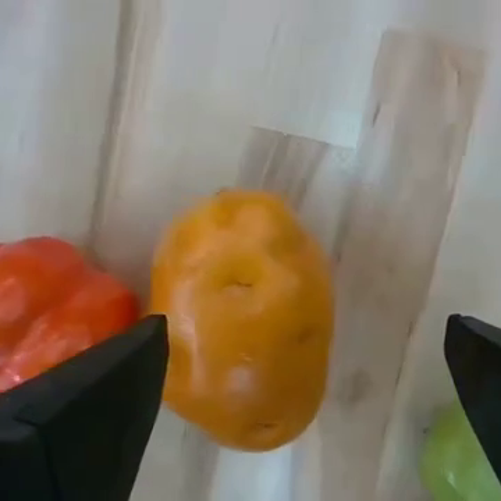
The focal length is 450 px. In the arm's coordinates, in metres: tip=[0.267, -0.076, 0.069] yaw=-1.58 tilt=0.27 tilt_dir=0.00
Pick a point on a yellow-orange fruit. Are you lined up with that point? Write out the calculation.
Yellow-orange fruit: at (244, 320)
Where the gripper would land: (301, 308)
Gap right in the image ~ -0.017 m
Gap up in the image ~ -0.003 m
Image right, in the arm's axes = (cos(yaw), sin(yaw)) = (cos(-1.58), sin(-1.58)) = (-0.009, -1.000)
Image up, in the arm's axes = (-sin(yaw), cos(yaw)) = (1.000, -0.009)
Move = gap right * image right + gap up * image up = -0.017 * (-0.009, -1.000) + (-0.003) * (1.000, -0.009) = (-0.003, 0.017) m
Target = tip + move = (0.267, -0.076) + (-0.003, 0.017) = (0.264, -0.059) m
Distance to move = sqrt((-0.003)**2 + 0.017**2) = 0.017 m
Lined up (within 0.02 m)? 0.017 < 0.02, so yes
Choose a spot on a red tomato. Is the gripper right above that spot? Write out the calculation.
Red tomato: at (0, 327)
Where the gripper would land: (301, 308)
Gap right in the image ~ -0.089 m
Gap up in the image ~ -0.004 m
Image right, in the arm's axes = (cos(yaw), sin(yaw)) = (cos(-1.58), sin(-1.58)) = (-0.009, -1.000)
Image up, in the arm's axes = (-sin(yaw), cos(yaw)) = (1.000, -0.009)
Move = gap right * image right + gap up * image up = -0.089 * (-0.009, -1.000) + (-0.004) * (1.000, -0.009) = (-0.003, 0.089) m
Target = tip + move = (0.267, -0.076) + (-0.003, 0.089) = (0.264, 0.013) m
Distance to move = sqrt((-0.003)**2 + 0.089**2) = 0.089 m
Lined up (within 0.02 m)? 0.089 >= 0.02, so no
